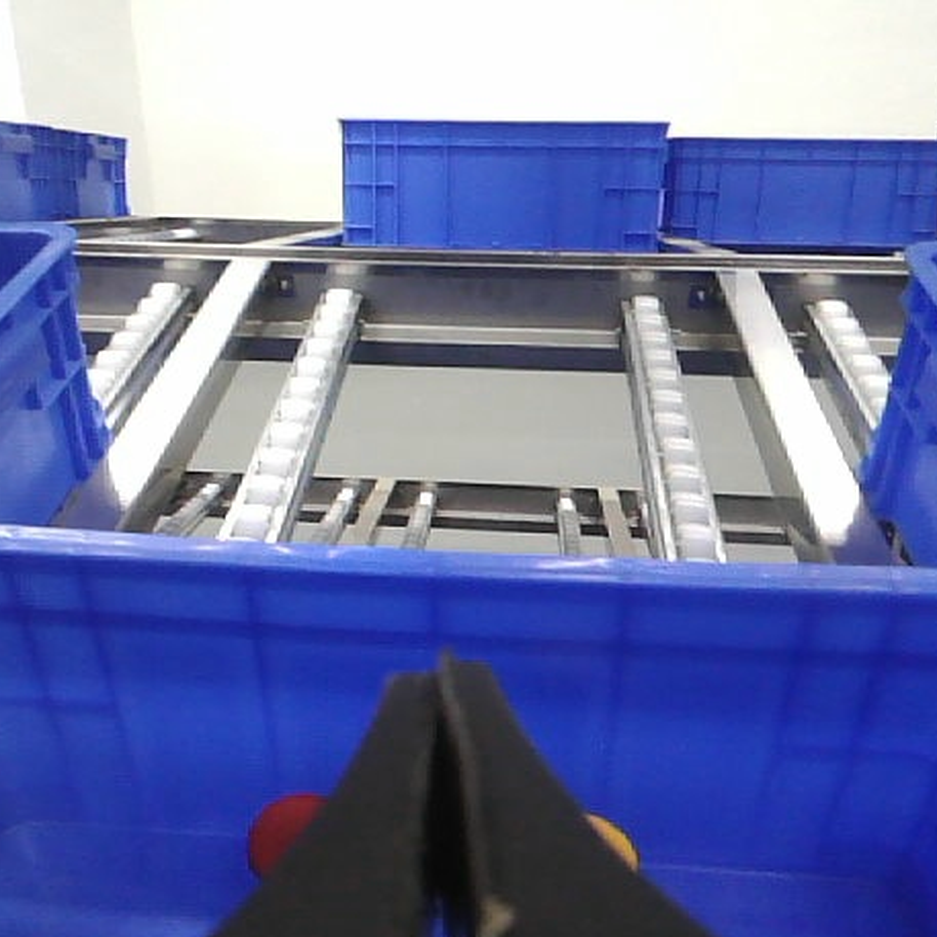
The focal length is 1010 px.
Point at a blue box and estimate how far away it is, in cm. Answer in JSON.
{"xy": [739, 193], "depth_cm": 165.8}
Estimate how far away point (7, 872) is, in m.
0.445
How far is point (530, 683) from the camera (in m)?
0.391
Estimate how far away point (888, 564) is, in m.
0.611
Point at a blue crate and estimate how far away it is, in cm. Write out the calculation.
Location: (460, 185)
Endpoints: (344, 184), (660, 187)
Apparent span = √((660 − 344)² + (187 − 184)²) = 316 px
Physical span ≈ 42.4 cm
Distance = focal length × physical span / apparent span = 1010 × 42.4 / 316 = 135.5 cm
